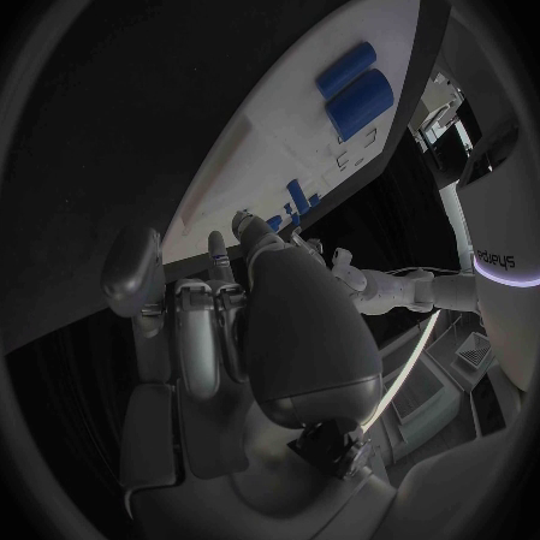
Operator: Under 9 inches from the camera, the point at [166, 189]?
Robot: Yes
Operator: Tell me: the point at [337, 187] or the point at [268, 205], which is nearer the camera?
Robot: The point at [268, 205]
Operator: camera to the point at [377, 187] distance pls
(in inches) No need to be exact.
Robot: Roughly 47 inches
